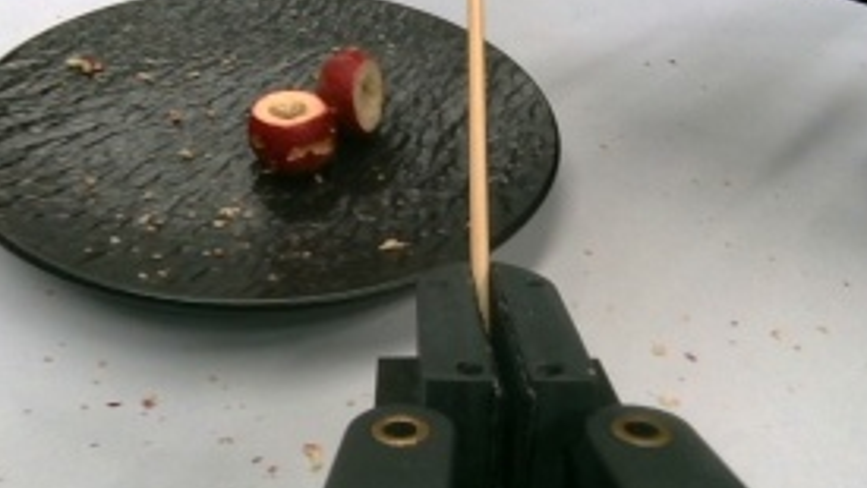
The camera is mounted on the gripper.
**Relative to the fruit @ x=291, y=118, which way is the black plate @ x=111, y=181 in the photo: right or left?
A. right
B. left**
B

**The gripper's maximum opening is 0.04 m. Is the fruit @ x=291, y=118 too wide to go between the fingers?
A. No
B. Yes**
A

